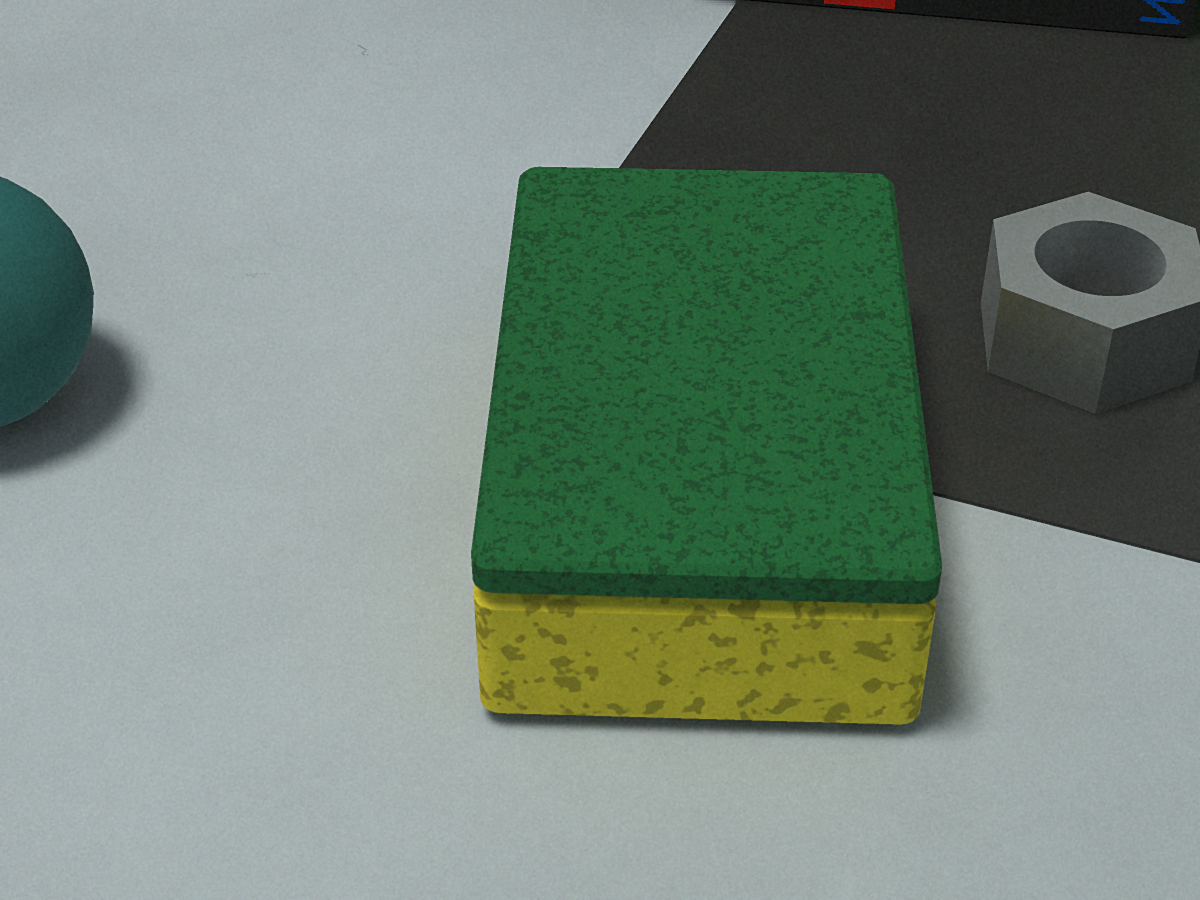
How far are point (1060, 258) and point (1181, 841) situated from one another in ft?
0.361

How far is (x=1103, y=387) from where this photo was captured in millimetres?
305

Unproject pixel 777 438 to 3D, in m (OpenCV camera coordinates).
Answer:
(0.023, -0.002, 0.260)

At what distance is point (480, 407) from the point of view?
0.312 m

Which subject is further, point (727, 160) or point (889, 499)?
point (727, 160)

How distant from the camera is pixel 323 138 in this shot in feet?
1.218

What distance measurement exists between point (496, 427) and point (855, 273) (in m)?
0.061

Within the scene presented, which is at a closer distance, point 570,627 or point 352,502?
point 570,627

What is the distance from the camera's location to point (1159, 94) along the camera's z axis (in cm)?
38.1

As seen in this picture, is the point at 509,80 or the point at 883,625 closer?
the point at 883,625

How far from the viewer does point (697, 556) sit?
0.799 feet

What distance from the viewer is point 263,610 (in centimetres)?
27.9

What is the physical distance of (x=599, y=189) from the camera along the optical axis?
0.998ft

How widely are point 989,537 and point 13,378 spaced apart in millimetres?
144

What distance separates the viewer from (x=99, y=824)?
0.251 meters

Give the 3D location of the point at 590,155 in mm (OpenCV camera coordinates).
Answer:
(-2, -54, 367)

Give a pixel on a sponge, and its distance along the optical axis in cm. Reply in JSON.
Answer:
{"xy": [705, 453], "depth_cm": 25.8}

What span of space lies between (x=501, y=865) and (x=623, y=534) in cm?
4.4
